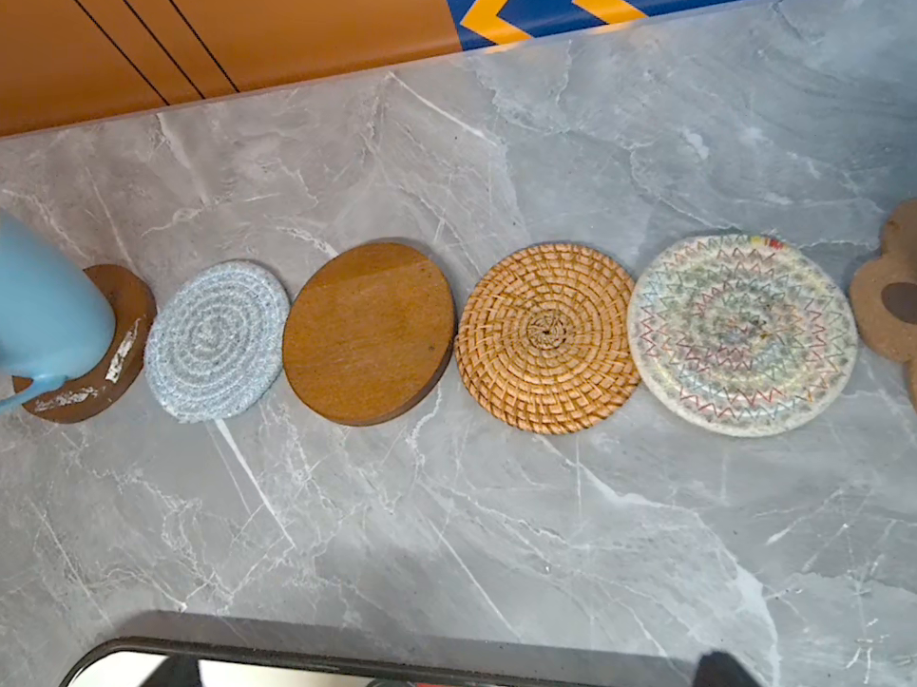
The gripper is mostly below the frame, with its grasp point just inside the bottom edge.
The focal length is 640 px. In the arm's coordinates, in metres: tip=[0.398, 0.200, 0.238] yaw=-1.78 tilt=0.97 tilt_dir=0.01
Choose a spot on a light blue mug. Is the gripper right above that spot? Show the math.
Light blue mug: at (10, 302)
Where the gripper would land: (598, 674)
Gap right in the picture ~ -0.295 m
Gap up in the picture ~ 0.173 m
Picture right, in the arm's axes = (cos(yaw), sin(yaw)) = (cos(-1.78), sin(-1.78)) = (-0.208, -0.978)
Picture up, in the arm's axes = (-sin(yaw), cos(yaw)) = (0.978, -0.208)
Move = gap right * picture right + gap up * picture up = -0.295 * (-0.208, -0.978) + 0.173 * (0.978, -0.208) = (0.231, 0.253) m
Goal = tip + move = (0.398, 0.200) + (0.231, 0.253) = (0.629, 0.453) m
Length of the move = sqrt(0.231**2 + 0.253**2) = 0.343 m
Lined up (within 0.02 m)? 0.343 >= 0.02, so no
